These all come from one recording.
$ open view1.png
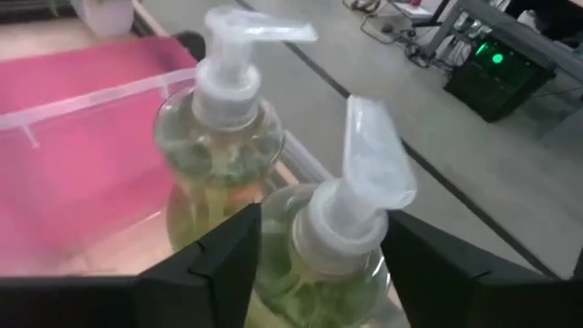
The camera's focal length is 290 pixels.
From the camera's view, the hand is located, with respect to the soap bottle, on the right.
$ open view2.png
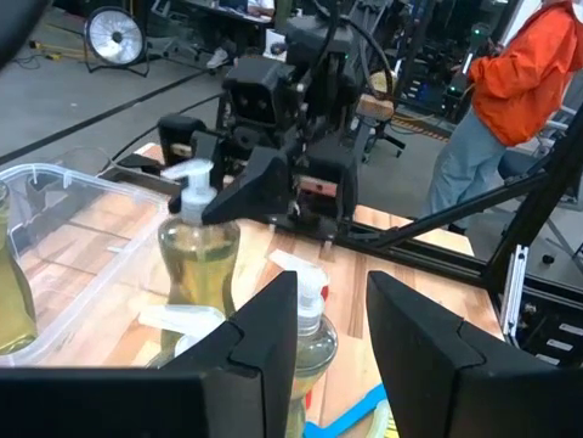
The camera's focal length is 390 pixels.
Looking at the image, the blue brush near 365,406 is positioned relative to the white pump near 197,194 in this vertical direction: down.
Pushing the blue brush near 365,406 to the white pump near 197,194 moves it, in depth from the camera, closer
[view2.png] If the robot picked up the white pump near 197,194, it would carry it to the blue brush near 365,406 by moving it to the right in the frame.
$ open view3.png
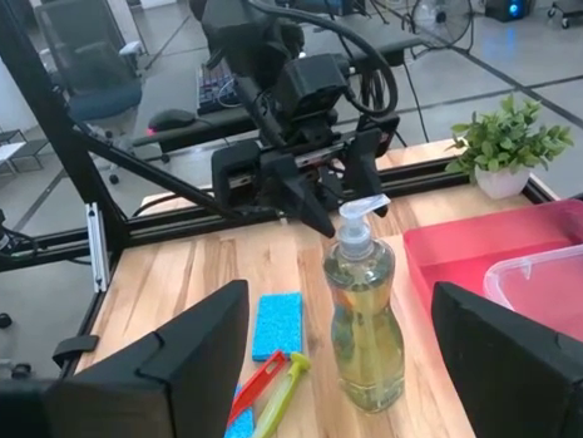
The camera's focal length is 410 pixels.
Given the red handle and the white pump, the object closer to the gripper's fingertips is the white pump.
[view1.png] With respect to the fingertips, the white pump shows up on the left side of the frame.
